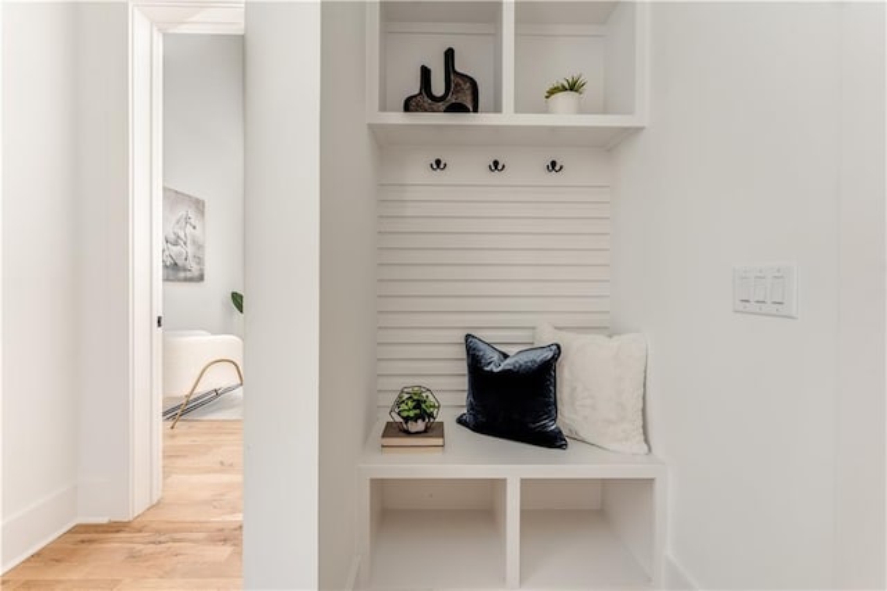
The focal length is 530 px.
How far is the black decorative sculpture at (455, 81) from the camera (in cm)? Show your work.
Opposite edges: (403, 100), (479, 100)
Physical size ~ 25.8 cm
Apparent size = 479 - 403 = 76 px
Distance = focal length * physical size / apparent size = 530 * 25.8 / 76 = 179.9 cm
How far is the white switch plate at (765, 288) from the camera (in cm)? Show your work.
Opposite edges: (732, 291), (797, 291)
Physical size ~ 13.6 cm
Apparent size = 797 - 732 = 65 px
Distance = focal length * physical size / apparent size = 530 * 13.6 / 65 = 110.9 cm
